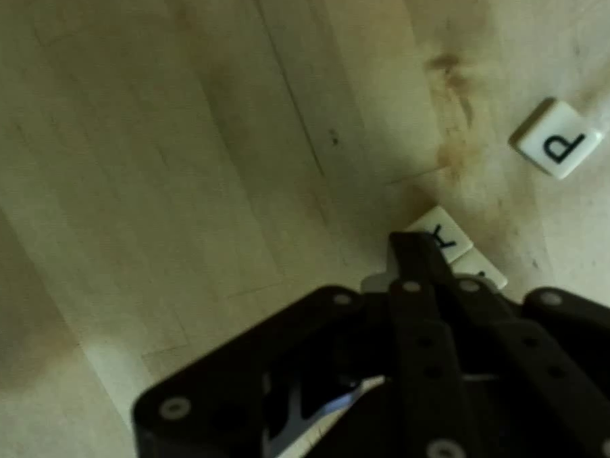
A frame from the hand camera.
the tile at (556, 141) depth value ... 154 millimeters
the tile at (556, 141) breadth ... 21 millimeters
